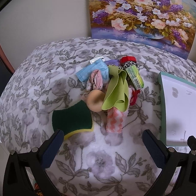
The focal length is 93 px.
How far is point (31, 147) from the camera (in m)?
0.192
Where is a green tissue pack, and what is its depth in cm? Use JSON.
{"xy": [134, 75], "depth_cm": 21.4}
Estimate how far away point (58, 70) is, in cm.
32.0
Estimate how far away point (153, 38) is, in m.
0.337
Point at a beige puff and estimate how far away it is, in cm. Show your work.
Position in the image: (95, 100)
Edge pixels: (92, 111), (97, 89)
Apparent span = √((97 - 92)² + (111 - 89)²) = 23 px
Physical span ≈ 4.9 cm
Distance from the camera = focal length · physical span / apparent span = 93 · 4.9 / 23 = 19.8 cm
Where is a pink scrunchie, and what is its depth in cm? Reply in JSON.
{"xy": [95, 80], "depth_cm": 20.3}
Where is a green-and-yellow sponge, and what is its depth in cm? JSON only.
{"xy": [72, 119], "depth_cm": 19.2}
